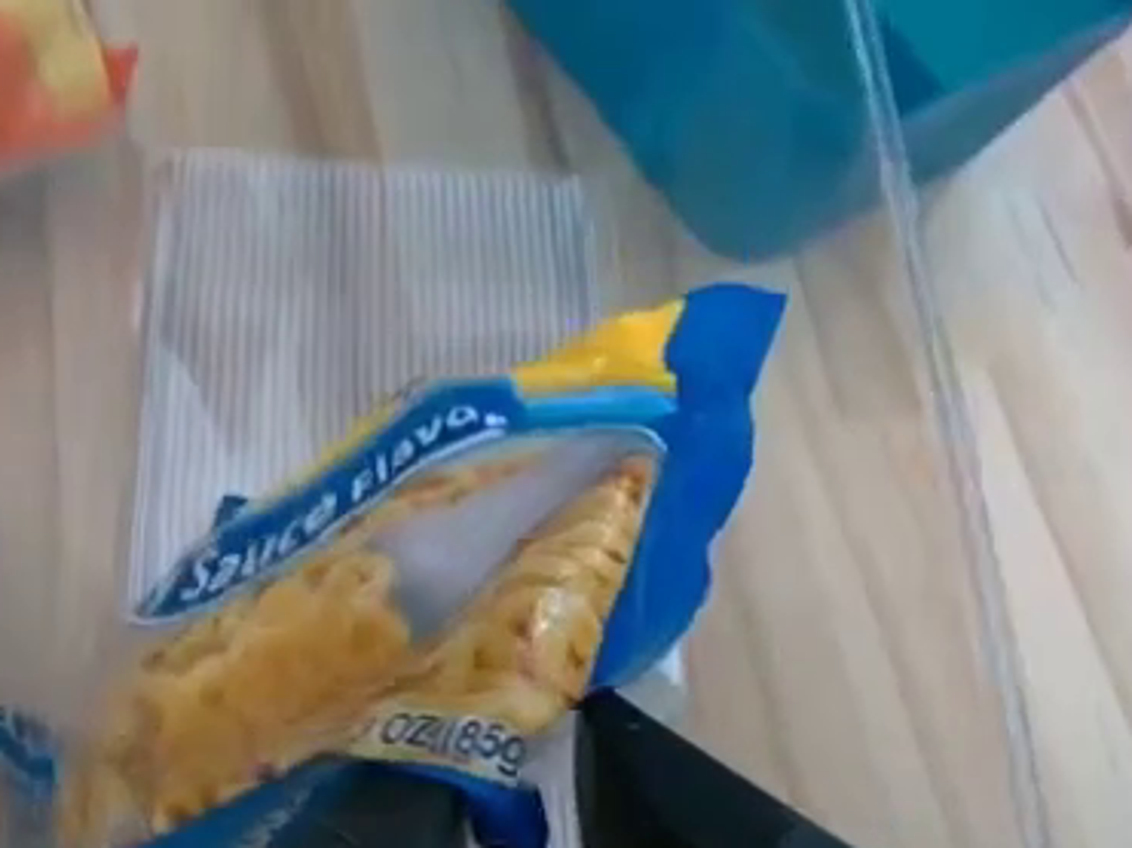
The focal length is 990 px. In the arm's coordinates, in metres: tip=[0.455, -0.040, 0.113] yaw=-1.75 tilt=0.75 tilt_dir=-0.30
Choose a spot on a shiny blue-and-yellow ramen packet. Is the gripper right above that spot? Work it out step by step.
Shiny blue-and-yellow ramen packet: at (380, 626)
Where the gripper would land: (532, 724)
Offset right in the image ≈ -0.018 m
Offset up in the image ≈ 0.008 m
Image right, in the arm's axes = (cos(yaw), sin(yaw)) = (cos(-1.75), sin(-1.75)) = (-0.178, -0.984)
Image up, in the arm's axes = (-sin(yaw), cos(yaw)) = (0.984, -0.178)
Move = offset right × image right + offset up × image up = -0.018 × (-0.178, -0.984) + 0.008 × (0.984, -0.178) = (0.011, 0.016) m
Goal = tip + move = (0.455, -0.040) + (0.011, 0.016) = (0.466, -0.024) m
Length of the move = √(0.011² + 0.016²) = 0.019 m
Lined up (within 0.02 m)? 0.019 < 0.02, so yes
